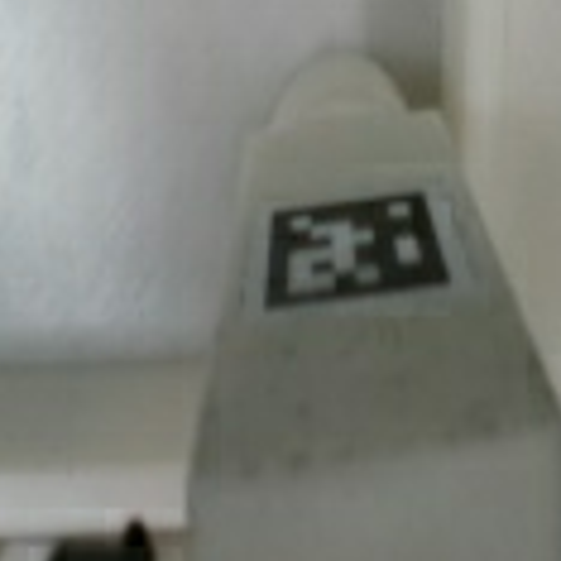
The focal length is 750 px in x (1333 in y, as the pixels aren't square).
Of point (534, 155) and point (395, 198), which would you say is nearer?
point (395, 198)

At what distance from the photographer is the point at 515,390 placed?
6.4 centimetres

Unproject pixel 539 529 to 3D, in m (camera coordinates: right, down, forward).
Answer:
(0.021, 0.012, 0.061)

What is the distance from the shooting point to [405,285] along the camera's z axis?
81 mm

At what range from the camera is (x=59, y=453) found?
139 millimetres

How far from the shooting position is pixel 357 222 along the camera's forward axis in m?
0.094

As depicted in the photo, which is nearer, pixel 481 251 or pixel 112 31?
pixel 481 251

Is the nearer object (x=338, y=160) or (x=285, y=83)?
(x=338, y=160)

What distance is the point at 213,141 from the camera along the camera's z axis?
149mm

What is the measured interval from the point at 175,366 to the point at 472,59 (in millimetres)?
70

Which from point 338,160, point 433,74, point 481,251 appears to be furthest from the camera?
point 433,74

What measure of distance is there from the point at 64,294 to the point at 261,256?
2.98 inches

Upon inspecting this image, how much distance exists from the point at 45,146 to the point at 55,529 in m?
0.041

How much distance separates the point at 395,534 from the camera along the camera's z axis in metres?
0.062

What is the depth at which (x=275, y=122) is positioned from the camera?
144mm

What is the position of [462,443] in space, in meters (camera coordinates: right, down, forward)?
(0.015, 0.007, 0.061)

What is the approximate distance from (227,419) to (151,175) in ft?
0.286

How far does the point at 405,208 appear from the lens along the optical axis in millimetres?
95

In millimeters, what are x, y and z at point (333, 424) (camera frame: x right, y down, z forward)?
(4, 7, 65)

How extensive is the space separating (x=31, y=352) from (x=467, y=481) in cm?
11.6

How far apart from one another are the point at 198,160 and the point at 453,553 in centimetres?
9.6

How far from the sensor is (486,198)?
12.3 cm

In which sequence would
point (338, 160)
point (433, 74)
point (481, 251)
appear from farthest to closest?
point (433, 74)
point (338, 160)
point (481, 251)
